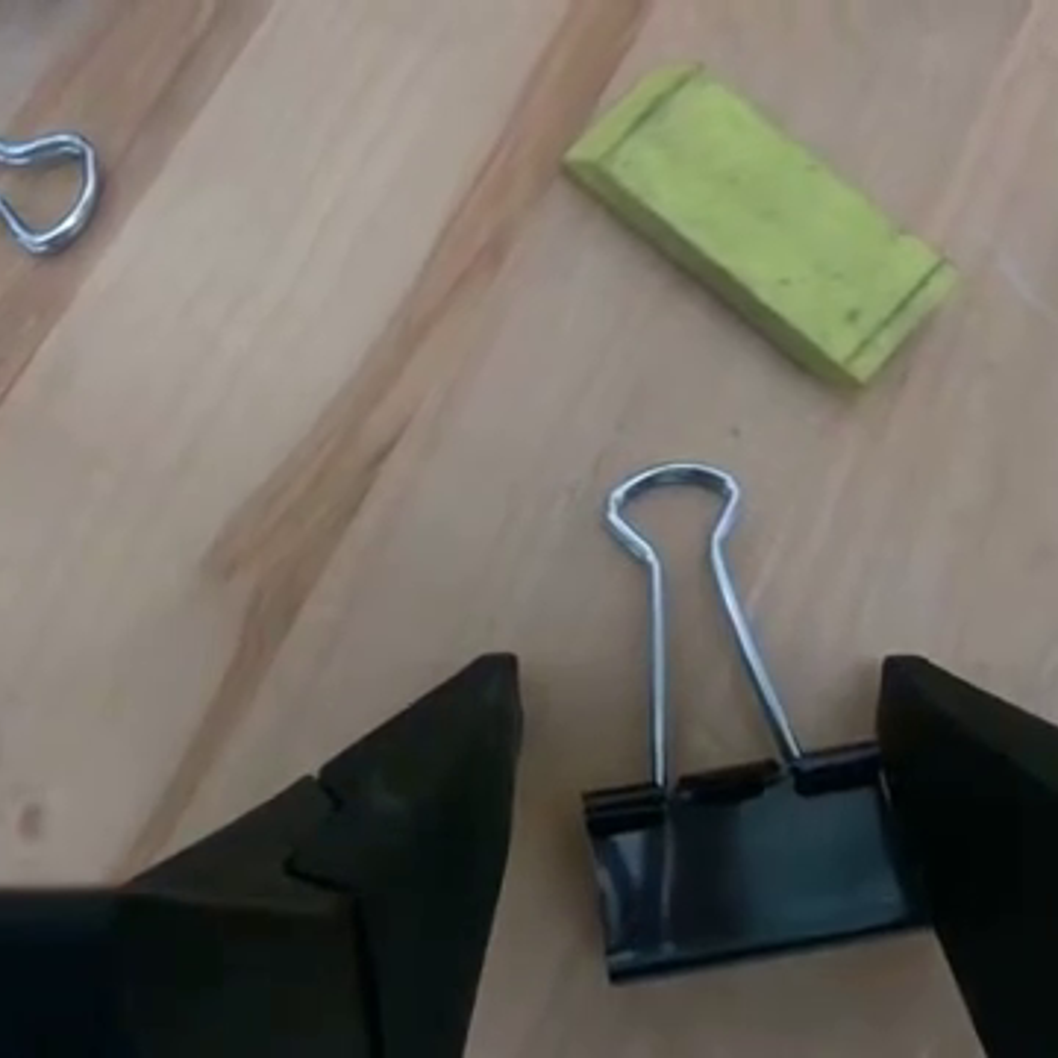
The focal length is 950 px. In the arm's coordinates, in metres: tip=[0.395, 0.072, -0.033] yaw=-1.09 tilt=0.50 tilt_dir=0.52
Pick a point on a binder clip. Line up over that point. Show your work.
Binder clip: at (733, 841)
Where the gripper would land: (694, 697)
Offset right in the picture ≈ 0.003 m
Offset up in the picture ≈ -0.015 m
Picture right, in the arm's axes = (cos(yaw), sin(yaw)) = (cos(-1.09), sin(-1.09)) = (0.462, -0.887)
Picture up, in the arm's axes = (-sin(yaw), cos(yaw)) = (0.887, 0.462)
Move = offset right × picture right + offset up × picture up = 0.003 × (0.462, -0.887) + (-0.015) × (0.887, 0.462) = (-0.012, -0.010) m
New position = tip + move = (0.395, 0.072) + (-0.012, -0.010) = (0.383, 0.062) m
Length of the move = √((-0.012)² + (-0.010)²) = 0.016 m
Already lined up (within 0.02 m)? 0.016 < 0.02, so yes
